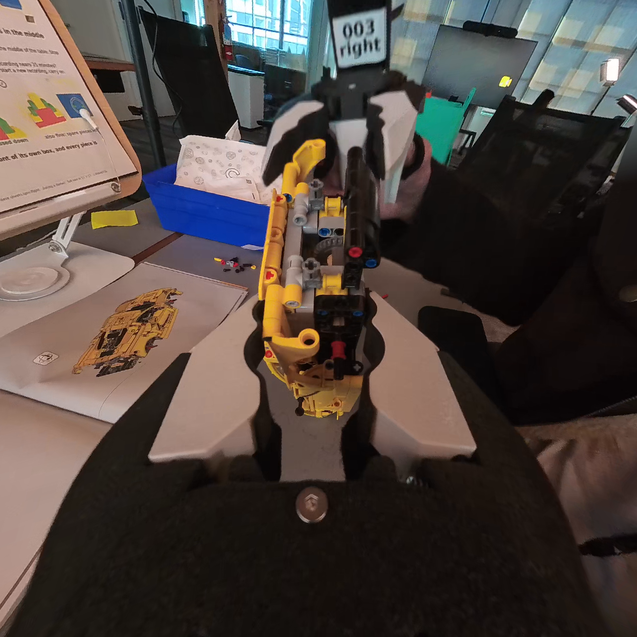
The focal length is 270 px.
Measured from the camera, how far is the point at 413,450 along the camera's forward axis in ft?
0.208

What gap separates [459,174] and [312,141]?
52.74 inches

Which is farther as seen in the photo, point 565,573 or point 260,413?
point 260,413

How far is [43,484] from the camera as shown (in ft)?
0.717

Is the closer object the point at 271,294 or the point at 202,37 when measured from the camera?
the point at 271,294

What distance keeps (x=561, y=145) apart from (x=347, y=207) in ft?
4.136

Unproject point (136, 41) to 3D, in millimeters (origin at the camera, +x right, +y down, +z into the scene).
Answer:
(-350, -532, 512)

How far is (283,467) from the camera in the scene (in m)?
0.265

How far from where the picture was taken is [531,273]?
31.8 cm

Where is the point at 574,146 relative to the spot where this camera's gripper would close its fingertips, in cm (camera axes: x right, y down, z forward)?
(83.7, -54.7, 72.0)

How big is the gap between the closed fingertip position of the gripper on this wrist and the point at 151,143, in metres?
0.739

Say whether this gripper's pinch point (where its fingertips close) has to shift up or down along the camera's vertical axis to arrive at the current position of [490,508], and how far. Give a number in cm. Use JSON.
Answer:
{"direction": "down", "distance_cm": 5.2}

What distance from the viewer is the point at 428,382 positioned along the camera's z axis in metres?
0.080

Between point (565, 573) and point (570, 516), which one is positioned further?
point (570, 516)

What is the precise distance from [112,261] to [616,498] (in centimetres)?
69.5

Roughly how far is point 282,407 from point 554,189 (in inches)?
46.09

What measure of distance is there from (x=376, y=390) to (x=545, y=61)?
727.0 centimetres

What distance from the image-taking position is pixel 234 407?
0.072 m

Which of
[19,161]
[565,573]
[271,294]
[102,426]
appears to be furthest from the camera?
[19,161]

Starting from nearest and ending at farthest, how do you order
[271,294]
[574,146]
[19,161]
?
[271,294]
[19,161]
[574,146]

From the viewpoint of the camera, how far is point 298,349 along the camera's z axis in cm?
9.6

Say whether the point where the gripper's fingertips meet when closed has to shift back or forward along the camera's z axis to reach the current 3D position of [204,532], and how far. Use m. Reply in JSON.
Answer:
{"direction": "back", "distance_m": 0.107}

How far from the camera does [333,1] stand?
0.618 ft

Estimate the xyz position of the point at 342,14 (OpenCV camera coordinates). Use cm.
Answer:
(1.7, -22.0, 19.3)

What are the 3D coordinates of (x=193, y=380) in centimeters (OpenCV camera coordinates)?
(-3.8, 1.9, 8.0)

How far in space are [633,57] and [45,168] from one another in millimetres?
7500

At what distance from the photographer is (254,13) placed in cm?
487.8
